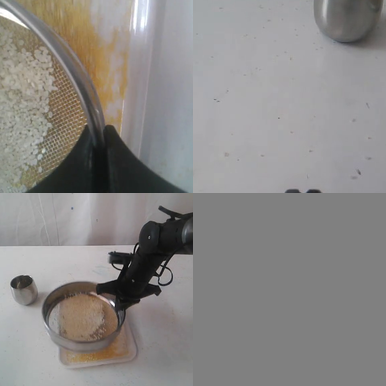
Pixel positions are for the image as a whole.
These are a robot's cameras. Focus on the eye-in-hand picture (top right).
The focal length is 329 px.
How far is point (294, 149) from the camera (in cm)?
28.4
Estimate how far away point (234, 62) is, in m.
0.357
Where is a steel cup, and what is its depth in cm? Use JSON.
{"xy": [348, 7], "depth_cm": 34.7}
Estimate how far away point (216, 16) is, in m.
0.413
